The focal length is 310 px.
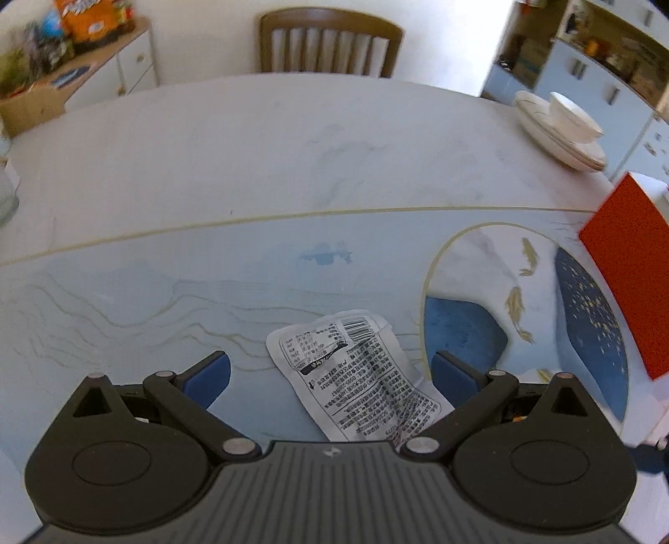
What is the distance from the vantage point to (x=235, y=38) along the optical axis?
763 millimetres

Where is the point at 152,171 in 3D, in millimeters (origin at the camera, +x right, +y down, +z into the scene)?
(-174, -105, 255)

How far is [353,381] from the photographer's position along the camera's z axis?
0.584ft

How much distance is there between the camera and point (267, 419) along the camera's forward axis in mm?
160

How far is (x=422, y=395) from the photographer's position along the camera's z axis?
0.555 ft

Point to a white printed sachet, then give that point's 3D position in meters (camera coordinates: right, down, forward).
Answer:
(354,368), at (0.014, 0.053, 0.183)

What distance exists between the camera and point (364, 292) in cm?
21.2

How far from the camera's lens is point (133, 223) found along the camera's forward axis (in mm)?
220

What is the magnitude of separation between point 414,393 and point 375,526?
0.143 meters

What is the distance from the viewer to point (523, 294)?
0.754ft

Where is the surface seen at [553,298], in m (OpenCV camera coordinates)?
(0.202, 0.017, 0.233)

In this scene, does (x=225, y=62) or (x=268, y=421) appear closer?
(x=268, y=421)

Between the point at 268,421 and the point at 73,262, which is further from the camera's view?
the point at 73,262

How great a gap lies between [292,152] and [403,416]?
25.0 cm

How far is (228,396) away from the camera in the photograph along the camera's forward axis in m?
0.163

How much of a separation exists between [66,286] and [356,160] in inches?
11.21

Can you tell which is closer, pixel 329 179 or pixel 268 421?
pixel 268 421

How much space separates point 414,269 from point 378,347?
0.070 metres
